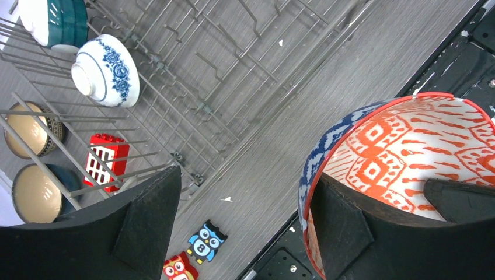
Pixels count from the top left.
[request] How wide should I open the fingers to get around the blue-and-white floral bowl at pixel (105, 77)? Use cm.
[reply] 9.5 centimetres
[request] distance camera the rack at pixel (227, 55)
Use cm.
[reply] 43.4 centimetres
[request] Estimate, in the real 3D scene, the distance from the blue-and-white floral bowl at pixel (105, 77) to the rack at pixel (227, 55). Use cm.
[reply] 19.4 centimetres
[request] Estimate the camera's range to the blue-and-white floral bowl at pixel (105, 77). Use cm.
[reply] 36.4 centimetres
